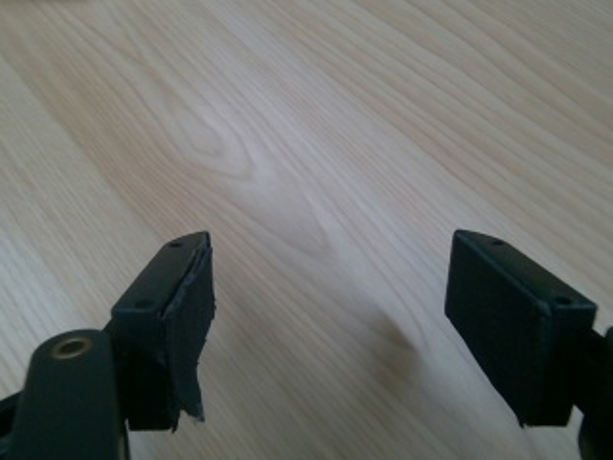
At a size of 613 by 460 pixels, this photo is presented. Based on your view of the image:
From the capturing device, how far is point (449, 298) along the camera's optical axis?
10.2 cm

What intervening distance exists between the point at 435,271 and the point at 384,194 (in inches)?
1.20

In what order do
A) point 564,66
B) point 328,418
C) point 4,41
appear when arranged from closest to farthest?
point 328,418
point 4,41
point 564,66

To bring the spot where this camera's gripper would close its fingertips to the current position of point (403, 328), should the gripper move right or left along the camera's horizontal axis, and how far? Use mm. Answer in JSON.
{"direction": "right", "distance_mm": 22}

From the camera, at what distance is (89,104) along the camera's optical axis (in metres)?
0.146

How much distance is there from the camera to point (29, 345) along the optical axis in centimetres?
10.8

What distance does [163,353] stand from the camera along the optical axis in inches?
2.58

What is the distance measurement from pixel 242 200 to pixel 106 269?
1.80 inches

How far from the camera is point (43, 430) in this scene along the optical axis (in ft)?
0.160

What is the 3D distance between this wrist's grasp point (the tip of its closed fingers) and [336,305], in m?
0.019

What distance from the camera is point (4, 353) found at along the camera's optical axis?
10.7 centimetres

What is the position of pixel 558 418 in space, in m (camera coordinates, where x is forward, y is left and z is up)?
(0.072, -0.043, -0.032)

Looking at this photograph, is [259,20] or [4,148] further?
[259,20]

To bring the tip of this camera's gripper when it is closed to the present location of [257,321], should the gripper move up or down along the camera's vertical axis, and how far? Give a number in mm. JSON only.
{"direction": "down", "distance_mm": 19}

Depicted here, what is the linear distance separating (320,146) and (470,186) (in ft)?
0.178

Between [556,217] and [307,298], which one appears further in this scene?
[556,217]

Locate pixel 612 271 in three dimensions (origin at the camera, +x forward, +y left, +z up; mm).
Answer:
(137, -100, -13)

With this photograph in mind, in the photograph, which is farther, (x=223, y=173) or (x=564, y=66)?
(x=564, y=66)

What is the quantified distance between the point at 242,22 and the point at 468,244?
138mm

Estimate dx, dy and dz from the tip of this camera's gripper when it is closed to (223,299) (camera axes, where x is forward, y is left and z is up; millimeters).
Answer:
(7, 30, -14)

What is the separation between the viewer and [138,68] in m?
0.156

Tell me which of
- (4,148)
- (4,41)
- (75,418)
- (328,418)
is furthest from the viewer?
(4,41)

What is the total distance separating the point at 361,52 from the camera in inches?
6.79

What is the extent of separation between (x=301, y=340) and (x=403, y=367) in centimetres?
2.9

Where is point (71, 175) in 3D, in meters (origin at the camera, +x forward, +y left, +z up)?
(0.132, 0.076, 0.018)

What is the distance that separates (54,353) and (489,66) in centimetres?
18.5

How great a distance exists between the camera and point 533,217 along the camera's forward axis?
144mm
